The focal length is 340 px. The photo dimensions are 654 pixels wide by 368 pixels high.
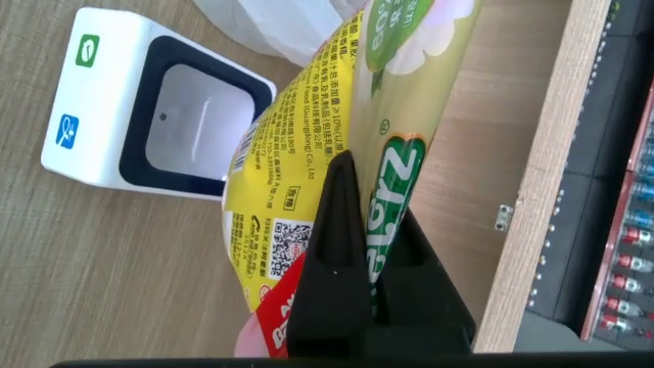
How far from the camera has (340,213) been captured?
0.299 feet

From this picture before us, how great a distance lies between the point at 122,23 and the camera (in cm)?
17.3

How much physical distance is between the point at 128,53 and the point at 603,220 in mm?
2357

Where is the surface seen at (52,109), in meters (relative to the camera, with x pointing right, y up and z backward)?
(-0.159, 0.043, -0.193)

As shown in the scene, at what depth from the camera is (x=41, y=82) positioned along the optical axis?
186mm

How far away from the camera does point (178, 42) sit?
0.184 metres

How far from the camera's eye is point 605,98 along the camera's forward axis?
2.002 m

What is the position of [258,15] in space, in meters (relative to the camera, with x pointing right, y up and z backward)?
(-0.047, 0.116, -0.231)

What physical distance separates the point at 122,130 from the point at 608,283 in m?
2.309

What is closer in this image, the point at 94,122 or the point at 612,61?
the point at 94,122

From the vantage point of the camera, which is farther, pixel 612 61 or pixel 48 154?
pixel 612 61

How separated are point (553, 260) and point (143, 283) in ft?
7.432

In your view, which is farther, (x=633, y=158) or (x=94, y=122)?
(x=633, y=158)

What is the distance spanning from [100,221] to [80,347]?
96 millimetres

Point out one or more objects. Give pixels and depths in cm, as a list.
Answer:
- white barcode scanner [153,119]: 18.6 cm

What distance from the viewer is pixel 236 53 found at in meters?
0.286

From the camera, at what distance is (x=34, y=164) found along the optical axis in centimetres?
19.3

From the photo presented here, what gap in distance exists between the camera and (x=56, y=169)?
186 mm
